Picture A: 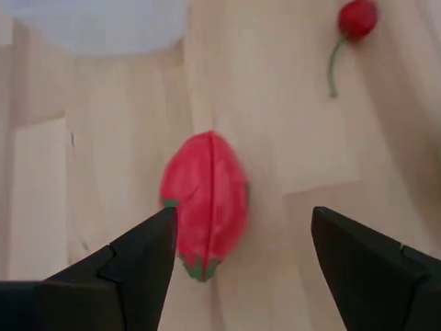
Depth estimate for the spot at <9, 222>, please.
19.9 cm
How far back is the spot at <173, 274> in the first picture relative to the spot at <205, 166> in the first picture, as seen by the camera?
2.9 cm
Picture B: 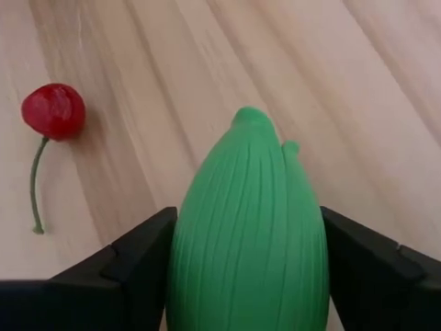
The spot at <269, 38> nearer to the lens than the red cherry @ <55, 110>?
nope
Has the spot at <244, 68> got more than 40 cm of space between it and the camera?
nope
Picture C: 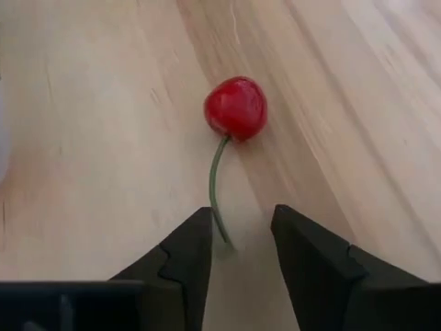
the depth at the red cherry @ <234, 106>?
9.7 cm
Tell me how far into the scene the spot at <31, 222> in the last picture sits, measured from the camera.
9.9 cm
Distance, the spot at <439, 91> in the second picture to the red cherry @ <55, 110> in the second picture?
16.8 cm
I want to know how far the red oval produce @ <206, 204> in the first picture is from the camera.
13.9 cm
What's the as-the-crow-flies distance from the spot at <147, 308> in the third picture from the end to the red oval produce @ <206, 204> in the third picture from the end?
6.8 cm
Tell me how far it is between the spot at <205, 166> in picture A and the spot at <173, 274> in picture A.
7.2 cm
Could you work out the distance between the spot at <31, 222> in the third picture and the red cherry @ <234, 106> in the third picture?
7.7 cm
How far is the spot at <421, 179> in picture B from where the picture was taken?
12.1 cm
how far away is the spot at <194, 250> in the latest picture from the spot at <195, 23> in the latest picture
8.9 cm
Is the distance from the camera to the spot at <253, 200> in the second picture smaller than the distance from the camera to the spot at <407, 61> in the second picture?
yep
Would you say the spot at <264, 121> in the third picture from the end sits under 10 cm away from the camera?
nope
